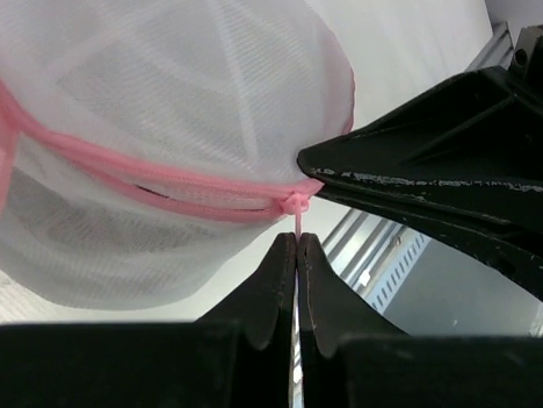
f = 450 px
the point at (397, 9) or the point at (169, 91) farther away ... point at (397, 9)
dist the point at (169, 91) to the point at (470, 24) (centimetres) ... 62
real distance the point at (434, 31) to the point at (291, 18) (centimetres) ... 45
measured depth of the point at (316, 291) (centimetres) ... 10
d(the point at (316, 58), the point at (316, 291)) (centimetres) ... 12
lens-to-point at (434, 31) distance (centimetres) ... 57
